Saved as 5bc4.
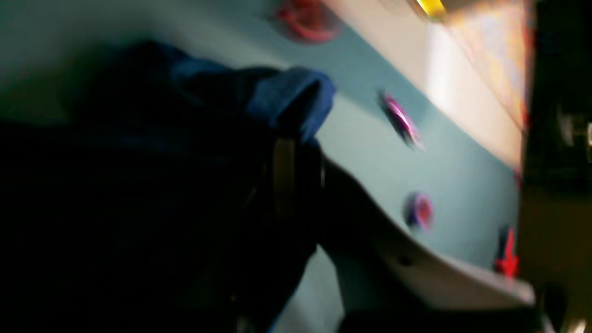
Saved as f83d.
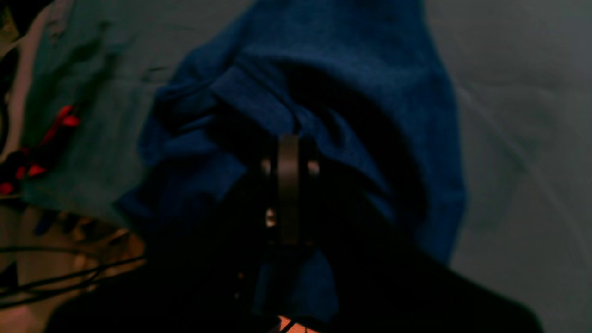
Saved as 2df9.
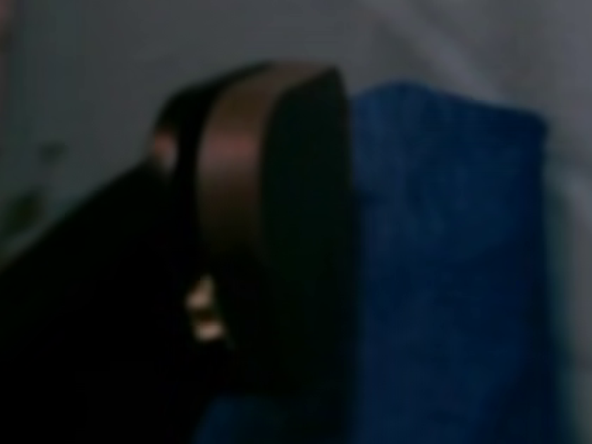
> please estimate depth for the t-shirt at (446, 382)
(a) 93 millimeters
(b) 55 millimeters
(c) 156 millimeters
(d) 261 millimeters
(c) 156 millimeters
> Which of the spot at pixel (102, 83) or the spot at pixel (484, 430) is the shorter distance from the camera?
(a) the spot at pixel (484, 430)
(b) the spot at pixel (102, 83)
(a) the spot at pixel (484, 430)
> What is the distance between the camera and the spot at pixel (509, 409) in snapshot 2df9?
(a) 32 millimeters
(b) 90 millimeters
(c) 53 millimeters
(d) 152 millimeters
(d) 152 millimeters
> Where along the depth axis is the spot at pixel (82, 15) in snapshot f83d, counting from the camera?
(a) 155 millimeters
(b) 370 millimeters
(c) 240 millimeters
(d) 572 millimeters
(b) 370 millimeters
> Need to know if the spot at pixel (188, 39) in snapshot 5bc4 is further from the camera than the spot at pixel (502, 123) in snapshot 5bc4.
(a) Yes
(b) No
(b) No
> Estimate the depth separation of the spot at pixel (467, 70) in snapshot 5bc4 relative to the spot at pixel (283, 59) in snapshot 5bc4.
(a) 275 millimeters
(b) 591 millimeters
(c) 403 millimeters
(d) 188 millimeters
(a) 275 millimeters
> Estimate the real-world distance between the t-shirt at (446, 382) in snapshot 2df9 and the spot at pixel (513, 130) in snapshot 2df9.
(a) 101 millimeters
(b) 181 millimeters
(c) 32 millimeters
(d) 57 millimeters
(d) 57 millimeters
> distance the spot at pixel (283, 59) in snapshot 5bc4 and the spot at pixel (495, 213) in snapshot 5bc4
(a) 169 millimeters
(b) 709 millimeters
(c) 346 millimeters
(b) 709 millimeters
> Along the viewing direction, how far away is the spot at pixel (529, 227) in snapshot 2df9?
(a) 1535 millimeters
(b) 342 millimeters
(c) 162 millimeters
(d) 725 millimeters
(c) 162 millimeters
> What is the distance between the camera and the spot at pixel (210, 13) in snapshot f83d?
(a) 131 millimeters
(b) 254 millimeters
(b) 254 millimeters
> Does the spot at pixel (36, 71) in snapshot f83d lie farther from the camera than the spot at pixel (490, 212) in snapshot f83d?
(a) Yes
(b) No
(a) Yes
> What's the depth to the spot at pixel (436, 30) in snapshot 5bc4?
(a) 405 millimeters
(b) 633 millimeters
(a) 405 millimeters
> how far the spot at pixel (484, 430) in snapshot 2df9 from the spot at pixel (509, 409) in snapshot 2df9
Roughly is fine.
6 millimeters
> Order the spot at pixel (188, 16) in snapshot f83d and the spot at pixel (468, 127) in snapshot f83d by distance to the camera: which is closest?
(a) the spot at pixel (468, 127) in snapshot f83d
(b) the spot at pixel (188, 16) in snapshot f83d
(a) the spot at pixel (468, 127) in snapshot f83d
